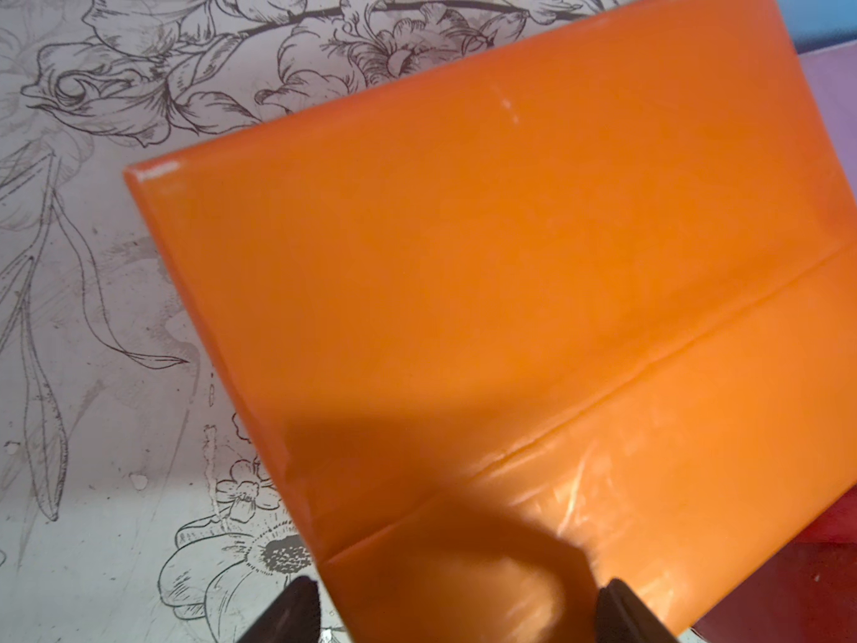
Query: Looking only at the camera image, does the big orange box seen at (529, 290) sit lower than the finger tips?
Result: No.
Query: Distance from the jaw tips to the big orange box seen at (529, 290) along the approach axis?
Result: The fingertips would draw even with the big orange box after a forward move of 0.029 m.
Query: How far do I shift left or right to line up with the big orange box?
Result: The TCP must translate sideways to align with the big orange box, by 0.016 m right.
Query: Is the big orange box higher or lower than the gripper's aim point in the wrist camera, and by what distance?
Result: In the wrist view, the vertical jog that puts the tool tip in line with the big orange box is 0.060 m up.
